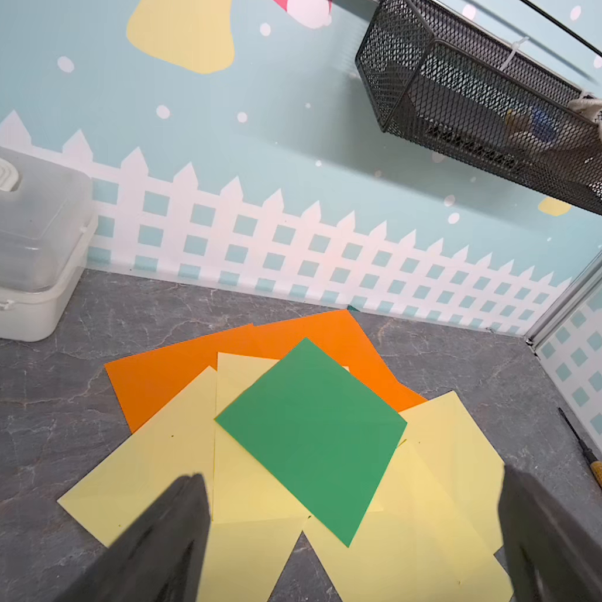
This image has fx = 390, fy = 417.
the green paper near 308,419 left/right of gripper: left
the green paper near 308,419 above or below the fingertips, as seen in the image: above
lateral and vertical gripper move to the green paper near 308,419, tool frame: left by 4.9 centimetres, then down by 28.7 centimetres
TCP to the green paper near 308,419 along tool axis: 30.7 centimetres
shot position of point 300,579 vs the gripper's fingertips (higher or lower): lower
